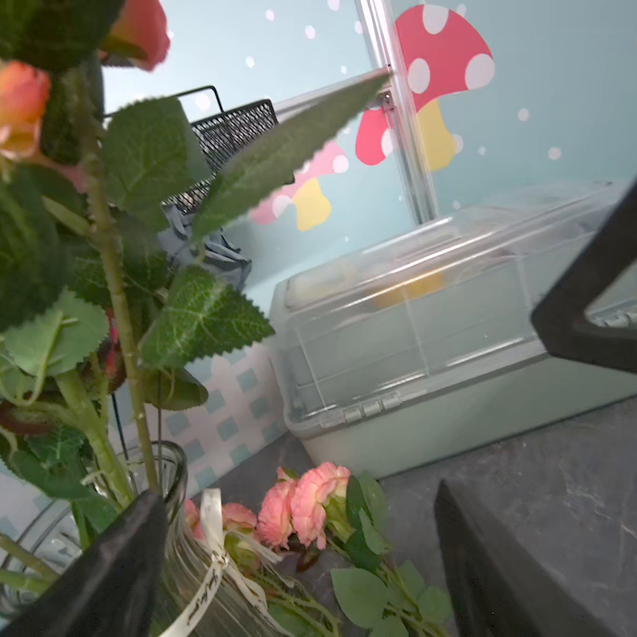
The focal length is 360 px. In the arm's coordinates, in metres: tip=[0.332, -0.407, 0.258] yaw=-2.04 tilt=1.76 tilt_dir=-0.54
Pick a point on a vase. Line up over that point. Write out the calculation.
Vase: pixel (189, 574)
Where the gripper would land: below the picture
Error right in the picture: about -0.089 m
Error up in the picture: about 0.066 m
Picture right, in the arm's axes = (cos(yaw), sin(yaw)) = (cos(-2.04), sin(-2.04)) = (-0.452, -0.892)
Picture up, in the arm's axes = (-sin(yaw), cos(yaw)) = (0.892, -0.452)
Move = error right * picture right + error up * picture up = -0.089 * (-0.452, -0.892) + 0.066 * (0.892, -0.452) = (0.099, 0.050) m
New position = tip + move = (0.332, -0.407) + (0.099, 0.050) = (0.431, -0.357) m
Distance to move = sqrt(0.099^2 + 0.050^2) = 0.111 m
Lined up to begin with (within 0.02 m)? 0.111 >= 0.02, so no
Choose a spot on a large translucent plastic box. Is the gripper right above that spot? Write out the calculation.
Large translucent plastic box: pixel (402, 324)
Where the gripper would land: below the picture
Error right in the picture: about 0.082 m
Error up in the picture: about 0.254 m
Picture right, in the arm's axes = (cos(yaw), sin(yaw)) = (cos(-2.04), sin(-2.04)) = (-0.452, -0.892)
Picture up, in the arm's axes = (-sin(yaw), cos(yaw)) = (0.892, -0.452)
Move = error right * picture right + error up * picture up = 0.082 * (-0.452, -0.892) + 0.254 * (0.892, -0.452) = (0.190, -0.188) m
New position = tip + move = (0.332, -0.407) + (0.190, -0.188) = (0.522, -0.595) m
Distance to move = sqrt(0.190^2 + (-0.188)^2) = 0.267 m
Lined up (within 0.02 m)? 0.267 >= 0.02, so no
